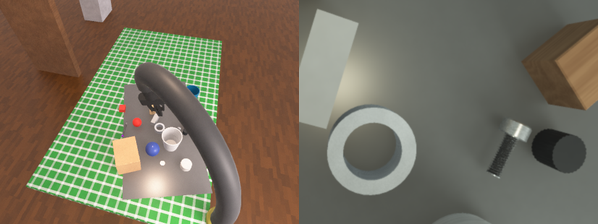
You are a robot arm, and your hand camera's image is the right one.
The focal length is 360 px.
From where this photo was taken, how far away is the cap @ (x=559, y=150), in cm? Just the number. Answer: 22.7
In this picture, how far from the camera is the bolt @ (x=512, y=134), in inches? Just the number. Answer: 8.8
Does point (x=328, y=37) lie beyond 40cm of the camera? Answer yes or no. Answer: No
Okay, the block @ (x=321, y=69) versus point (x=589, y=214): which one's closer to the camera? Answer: block @ (x=321, y=69)
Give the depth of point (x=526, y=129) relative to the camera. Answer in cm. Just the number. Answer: 22.4
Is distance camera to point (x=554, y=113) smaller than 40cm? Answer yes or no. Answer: Yes
